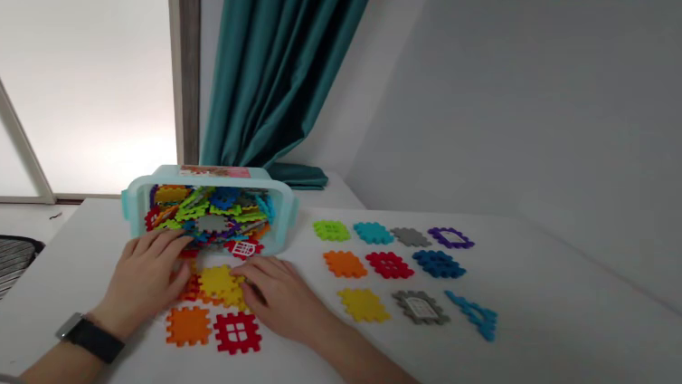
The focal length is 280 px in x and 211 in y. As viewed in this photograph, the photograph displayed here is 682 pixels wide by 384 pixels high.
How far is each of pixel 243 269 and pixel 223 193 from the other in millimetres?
166

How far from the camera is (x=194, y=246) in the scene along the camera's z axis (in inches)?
16.26

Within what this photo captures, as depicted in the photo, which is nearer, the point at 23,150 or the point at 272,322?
the point at 272,322

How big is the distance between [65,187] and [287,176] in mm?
1241

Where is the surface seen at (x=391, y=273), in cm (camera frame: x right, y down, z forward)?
(6.4, 16.1, 54.2)

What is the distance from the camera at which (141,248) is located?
12.71 inches

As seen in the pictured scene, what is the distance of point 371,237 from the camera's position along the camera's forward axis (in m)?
0.599

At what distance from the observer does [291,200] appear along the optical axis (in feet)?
1.406

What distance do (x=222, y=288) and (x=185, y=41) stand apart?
0.909m

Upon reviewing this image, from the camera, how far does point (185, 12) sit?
0.654 metres

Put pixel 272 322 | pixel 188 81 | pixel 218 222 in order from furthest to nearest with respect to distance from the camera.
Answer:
pixel 188 81
pixel 218 222
pixel 272 322

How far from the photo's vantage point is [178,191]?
1.425ft

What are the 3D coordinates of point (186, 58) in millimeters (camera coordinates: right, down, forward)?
(-455, -577, 761)

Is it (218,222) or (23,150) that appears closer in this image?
(218,222)

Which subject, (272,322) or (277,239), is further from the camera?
(277,239)

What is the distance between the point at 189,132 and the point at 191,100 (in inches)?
6.87

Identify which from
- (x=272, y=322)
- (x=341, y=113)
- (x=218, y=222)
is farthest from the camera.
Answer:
(x=341, y=113)

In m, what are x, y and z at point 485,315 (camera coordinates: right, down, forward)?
(0.165, 0.207, 0.531)

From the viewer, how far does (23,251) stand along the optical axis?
0.464 metres

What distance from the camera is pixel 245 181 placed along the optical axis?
408 mm

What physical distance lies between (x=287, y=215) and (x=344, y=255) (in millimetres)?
150

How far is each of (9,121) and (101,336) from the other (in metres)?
1.323

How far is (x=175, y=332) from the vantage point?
0.331 metres
